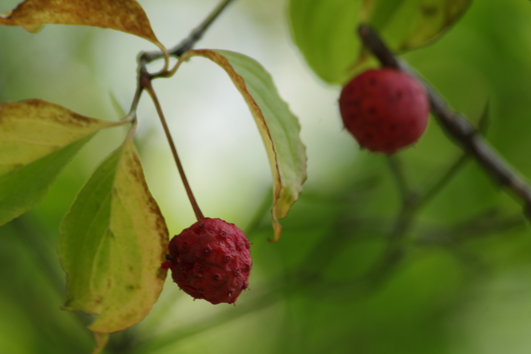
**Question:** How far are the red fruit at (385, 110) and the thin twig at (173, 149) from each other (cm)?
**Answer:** Best guess: 5.9 cm.

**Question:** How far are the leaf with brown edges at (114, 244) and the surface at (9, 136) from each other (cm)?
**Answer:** Best guess: 3.1 cm.

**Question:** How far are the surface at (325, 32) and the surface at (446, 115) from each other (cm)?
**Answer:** Best guess: 5.0 cm.

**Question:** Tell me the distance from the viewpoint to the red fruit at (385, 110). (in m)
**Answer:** 0.170 m or so.

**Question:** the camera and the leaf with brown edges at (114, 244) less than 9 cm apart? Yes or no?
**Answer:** no

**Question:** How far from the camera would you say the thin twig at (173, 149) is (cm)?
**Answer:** Somewhere near 14.0 cm.

